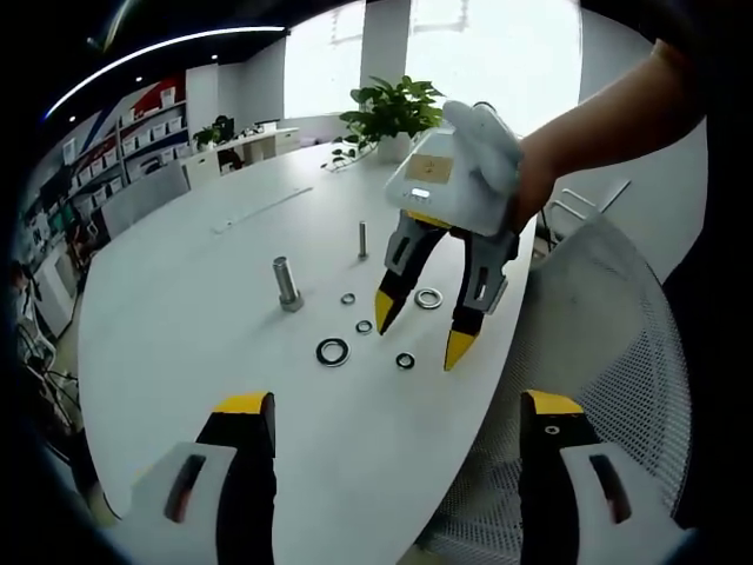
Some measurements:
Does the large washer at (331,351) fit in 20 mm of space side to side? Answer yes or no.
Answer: no
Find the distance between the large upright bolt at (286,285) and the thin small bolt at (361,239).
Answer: The 3D distance between the large upright bolt at (286,285) and the thin small bolt at (361,239) comes to 135 mm.
